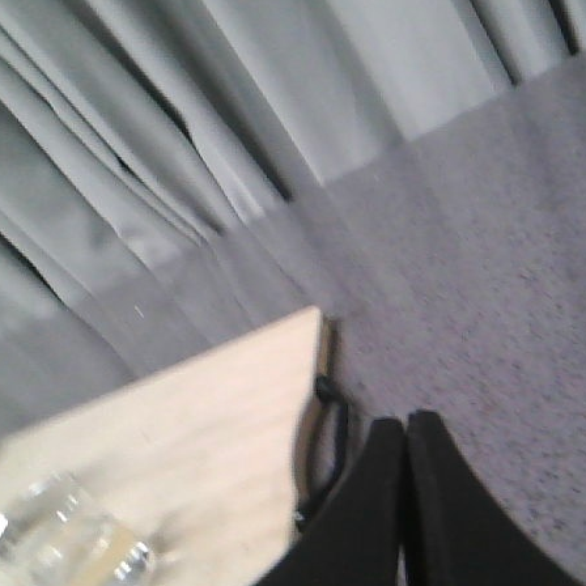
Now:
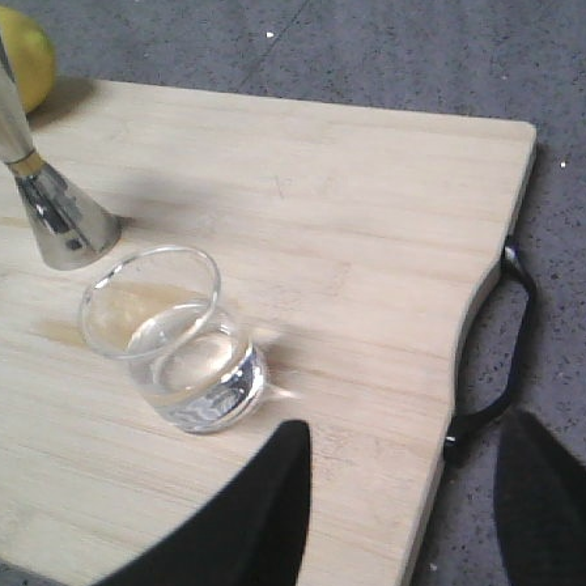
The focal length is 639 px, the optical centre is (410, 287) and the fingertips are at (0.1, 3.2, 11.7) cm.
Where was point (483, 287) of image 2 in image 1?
[308, 414]
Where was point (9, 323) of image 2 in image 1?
out of view
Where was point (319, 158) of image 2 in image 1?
[174, 403]
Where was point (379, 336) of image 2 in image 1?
[234, 483]
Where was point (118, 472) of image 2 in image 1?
out of view
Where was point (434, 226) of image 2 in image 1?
[263, 397]
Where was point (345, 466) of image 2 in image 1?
[224, 573]
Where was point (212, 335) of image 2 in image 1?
[96, 544]
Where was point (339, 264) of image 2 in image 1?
[198, 458]
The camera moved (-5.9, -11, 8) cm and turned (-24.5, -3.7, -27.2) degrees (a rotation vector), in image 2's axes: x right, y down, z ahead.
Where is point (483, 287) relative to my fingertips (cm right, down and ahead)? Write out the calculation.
Match in image 1: (308, 414)
Lens distortion: small
With the camera's turn undone = (308, 414) rotated by (24.5, 3.7, 27.2) degrees = (365, 94)
Shift in y = 94 - 287 = -193 px
Pixels from centre = 94 - 287 = -193 px
Depth = (focal length × move down - pixels from centre × move ahead) / shift = (639 × (-11) - (-193) × 8) / (-193) = (-7029 - (-1544)) / (-193) = -5485 / (-193) = 28.4 cm
Right of the camera = (x - centre x) × depth / focal length = (483 - 410) × 28.4 / 639 = 3.2 cm
Down from the camera = (y - centre y) × depth / focal length = (287 - 287) × 28.4 / 639 = 0.0 cm
From the fingertips = (right, down, depth) - fingertips = (3.2, 0.0, 28.4) - (0.1, 3.2, 11.7) = (3.1, -3.2, 16.7) cm
Between the fingers? no
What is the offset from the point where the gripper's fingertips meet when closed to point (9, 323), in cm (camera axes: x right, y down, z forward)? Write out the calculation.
Match in image 1: out of view, so can't triangulate
Estimated depth ≈ 29.3 cm
Right of the camera ≈ -18.2 cm
Down from the camera ≈ 1.7 cm
From the fingertips = (right, down, depth) - fingertips = (-18.2, 1.7, 29.3) - (0.1, 3.2, 11.7) = (-18.3, -1.5, 17.6) cm
Between the fingers? no
